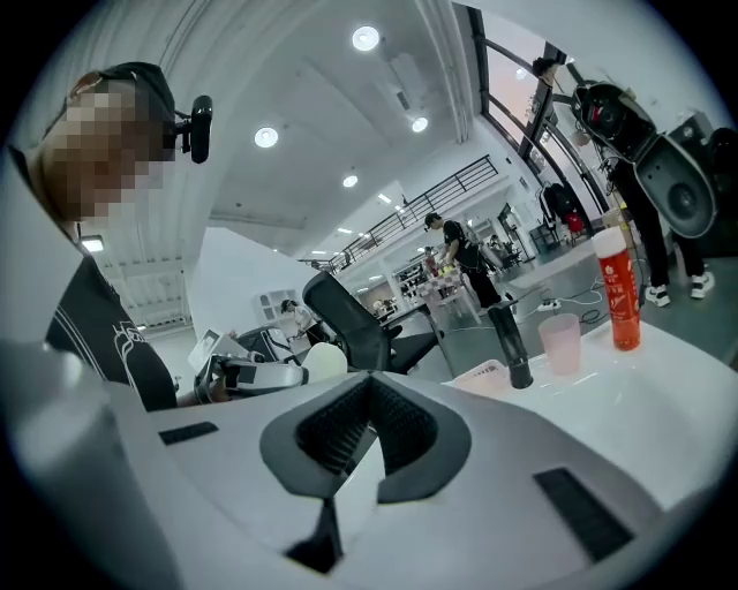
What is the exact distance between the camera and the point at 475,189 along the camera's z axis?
193.50 inches

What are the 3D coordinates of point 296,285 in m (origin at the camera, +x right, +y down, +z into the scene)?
(-1.953, -0.118, 4.245)

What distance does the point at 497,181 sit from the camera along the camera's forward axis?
448.3 centimetres

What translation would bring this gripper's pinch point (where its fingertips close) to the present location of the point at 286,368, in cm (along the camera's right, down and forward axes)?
(-8.3, 2.9, 5.5)

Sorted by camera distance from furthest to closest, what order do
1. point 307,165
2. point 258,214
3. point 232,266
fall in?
point 258,214, point 307,165, point 232,266

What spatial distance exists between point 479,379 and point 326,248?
884.0 centimetres

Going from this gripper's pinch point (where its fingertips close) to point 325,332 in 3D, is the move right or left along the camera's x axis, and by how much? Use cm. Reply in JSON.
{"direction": "left", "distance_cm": 80.7}

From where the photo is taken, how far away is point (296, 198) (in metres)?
6.019

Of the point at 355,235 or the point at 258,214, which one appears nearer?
the point at 258,214

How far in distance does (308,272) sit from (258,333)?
3.218m

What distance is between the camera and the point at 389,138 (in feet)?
16.374

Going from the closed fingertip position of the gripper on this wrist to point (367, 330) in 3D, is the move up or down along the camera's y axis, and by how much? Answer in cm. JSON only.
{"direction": "down", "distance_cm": 14.8}

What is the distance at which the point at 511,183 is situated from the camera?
4.197 m

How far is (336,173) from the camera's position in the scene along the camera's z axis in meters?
5.738

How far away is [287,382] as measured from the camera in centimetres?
15.2

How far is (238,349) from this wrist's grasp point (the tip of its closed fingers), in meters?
0.218

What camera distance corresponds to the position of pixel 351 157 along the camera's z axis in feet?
17.470

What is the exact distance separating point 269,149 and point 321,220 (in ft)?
12.974

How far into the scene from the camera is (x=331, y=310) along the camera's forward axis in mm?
950

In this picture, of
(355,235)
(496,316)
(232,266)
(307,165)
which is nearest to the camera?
(496,316)

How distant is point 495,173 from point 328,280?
7.007 metres

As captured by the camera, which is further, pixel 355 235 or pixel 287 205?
pixel 355 235

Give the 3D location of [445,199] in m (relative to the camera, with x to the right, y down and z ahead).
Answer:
(2.610, -3.242, 5.599)

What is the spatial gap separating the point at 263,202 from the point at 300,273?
11.565ft

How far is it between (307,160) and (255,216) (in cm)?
291.1

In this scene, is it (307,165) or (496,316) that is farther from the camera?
(307,165)

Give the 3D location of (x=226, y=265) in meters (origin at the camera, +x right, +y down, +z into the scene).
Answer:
(-2.949, -0.488, 2.879)
